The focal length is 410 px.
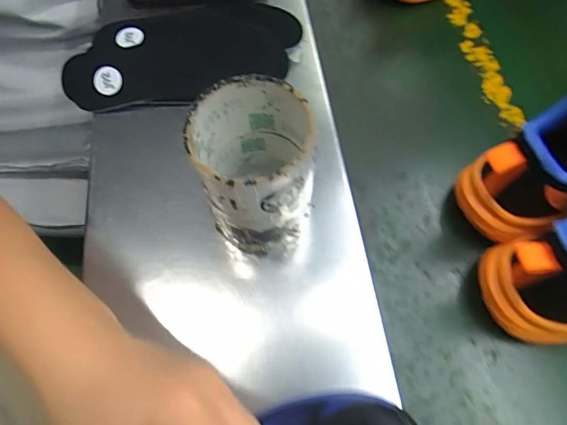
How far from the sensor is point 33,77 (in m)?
0.765

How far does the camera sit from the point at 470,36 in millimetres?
485

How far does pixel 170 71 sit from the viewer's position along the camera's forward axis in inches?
16.69

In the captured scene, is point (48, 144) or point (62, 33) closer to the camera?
point (62, 33)

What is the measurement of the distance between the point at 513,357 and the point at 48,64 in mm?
842

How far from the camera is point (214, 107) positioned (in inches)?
11.10

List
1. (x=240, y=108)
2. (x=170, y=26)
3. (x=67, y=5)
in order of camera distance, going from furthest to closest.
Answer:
1. (x=67, y=5)
2. (x=170, y=26)
3. (x=240, y=108)

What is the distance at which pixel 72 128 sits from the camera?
2.612 ft

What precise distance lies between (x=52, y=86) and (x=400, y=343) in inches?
30.19

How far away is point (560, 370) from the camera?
0.320 meters

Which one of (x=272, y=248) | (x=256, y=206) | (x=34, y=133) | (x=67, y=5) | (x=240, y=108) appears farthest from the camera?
(x=34, y=133)

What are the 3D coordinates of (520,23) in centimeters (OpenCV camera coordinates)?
(33.9, -27.1, 58.3)

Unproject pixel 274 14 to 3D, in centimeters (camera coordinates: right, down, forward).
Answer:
(-1.0, -21.5, 44.6)

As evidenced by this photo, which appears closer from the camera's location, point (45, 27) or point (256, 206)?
point (256, 206)

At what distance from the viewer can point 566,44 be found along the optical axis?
61.1cm

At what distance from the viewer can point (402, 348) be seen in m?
0.329

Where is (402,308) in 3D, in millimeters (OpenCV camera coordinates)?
(100, 81, 343)

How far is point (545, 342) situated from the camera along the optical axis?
1.056ft

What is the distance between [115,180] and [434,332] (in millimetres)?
315

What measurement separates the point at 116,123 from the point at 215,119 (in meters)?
0.169

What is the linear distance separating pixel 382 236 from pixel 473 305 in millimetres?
94

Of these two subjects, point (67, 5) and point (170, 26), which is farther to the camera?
point (67, 5)

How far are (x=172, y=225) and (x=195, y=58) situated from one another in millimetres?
192
